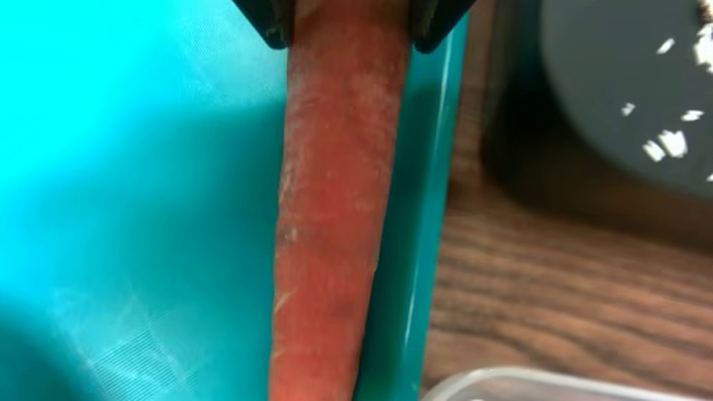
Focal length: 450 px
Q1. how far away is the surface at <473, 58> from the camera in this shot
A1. 12.7 centimeters

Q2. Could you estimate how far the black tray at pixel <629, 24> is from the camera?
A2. 13.7 centimeters

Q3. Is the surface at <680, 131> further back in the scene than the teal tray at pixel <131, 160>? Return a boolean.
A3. true

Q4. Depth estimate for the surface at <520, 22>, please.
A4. 13.1 centimeters

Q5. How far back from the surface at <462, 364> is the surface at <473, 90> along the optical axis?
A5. 2.1 centimeters

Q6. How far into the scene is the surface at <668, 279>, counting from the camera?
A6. 11.8 centimeters

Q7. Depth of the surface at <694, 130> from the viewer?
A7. 13.0 centimeters

